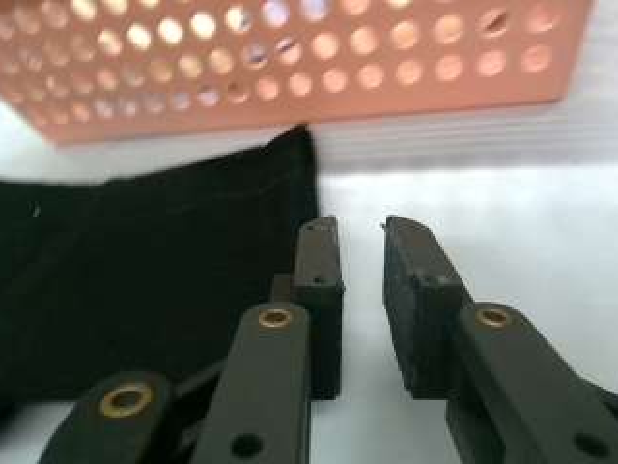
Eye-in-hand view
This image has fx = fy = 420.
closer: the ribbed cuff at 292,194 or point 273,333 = point 273,333
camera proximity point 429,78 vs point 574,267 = point 574,267
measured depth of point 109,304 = 125 mm
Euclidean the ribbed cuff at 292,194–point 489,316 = 86 mm
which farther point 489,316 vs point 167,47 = point 167,47
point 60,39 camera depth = 181 mm
